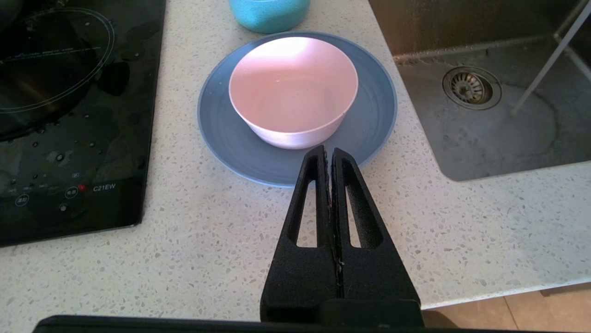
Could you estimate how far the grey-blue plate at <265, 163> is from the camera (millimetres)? ~265 millimetres
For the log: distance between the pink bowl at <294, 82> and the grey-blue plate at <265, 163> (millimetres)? ~95 millimetres
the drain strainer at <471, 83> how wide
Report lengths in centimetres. ~11.1 centimetres
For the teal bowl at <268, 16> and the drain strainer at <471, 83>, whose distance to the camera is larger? the drain strainer
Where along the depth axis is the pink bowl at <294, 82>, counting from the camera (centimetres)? ~30.5 centimetres
